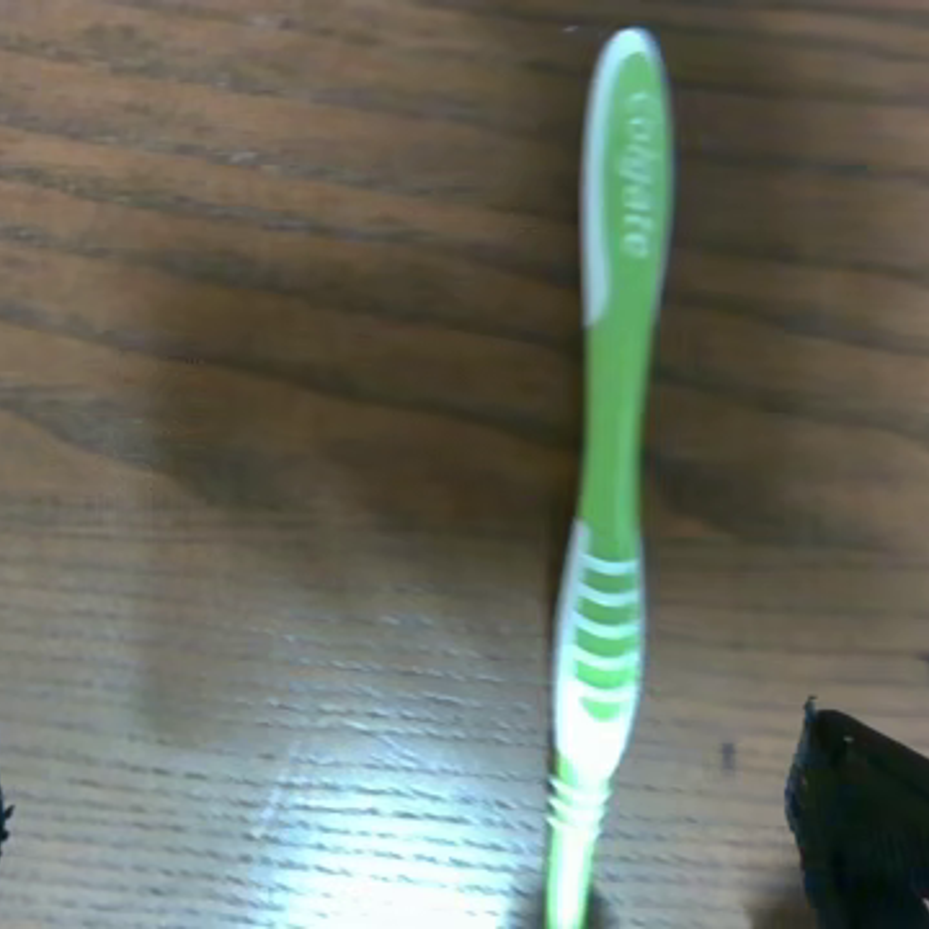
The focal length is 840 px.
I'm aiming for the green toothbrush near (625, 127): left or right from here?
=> Right
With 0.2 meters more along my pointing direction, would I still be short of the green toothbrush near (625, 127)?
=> No
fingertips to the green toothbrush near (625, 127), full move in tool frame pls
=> 0.039 meters to the right, 0.062 meters up, 0.070 meters forward
